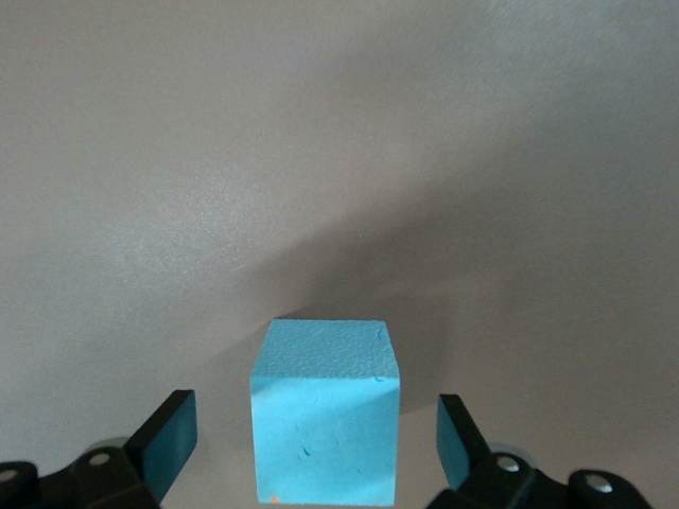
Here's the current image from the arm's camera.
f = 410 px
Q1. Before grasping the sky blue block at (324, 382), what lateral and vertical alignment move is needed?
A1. right by 0.1 in and up by 0.6 in

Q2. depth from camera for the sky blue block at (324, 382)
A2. 6.2 in

